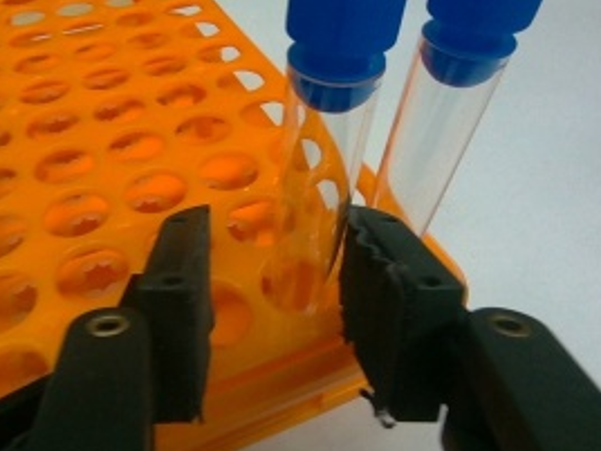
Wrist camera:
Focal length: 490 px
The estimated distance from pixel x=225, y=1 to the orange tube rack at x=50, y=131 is 0.219 metres.
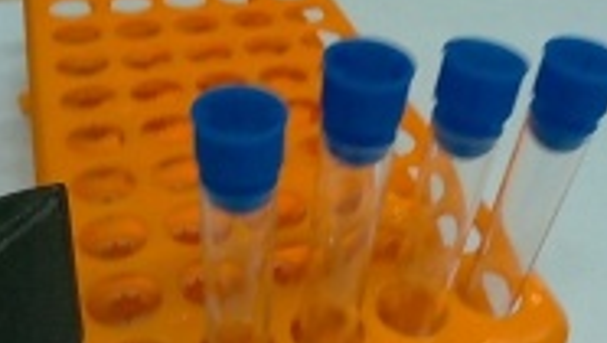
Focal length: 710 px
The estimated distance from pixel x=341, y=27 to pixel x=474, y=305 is 0.149 metres.
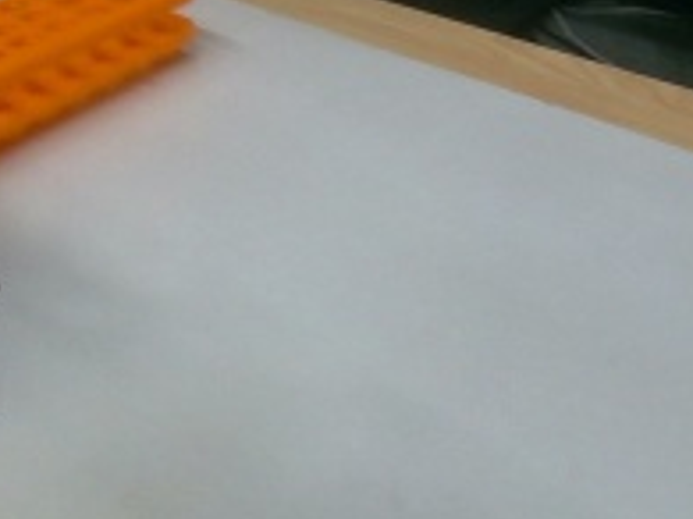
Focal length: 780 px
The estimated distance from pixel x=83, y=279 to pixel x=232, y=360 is 0.081 metres.
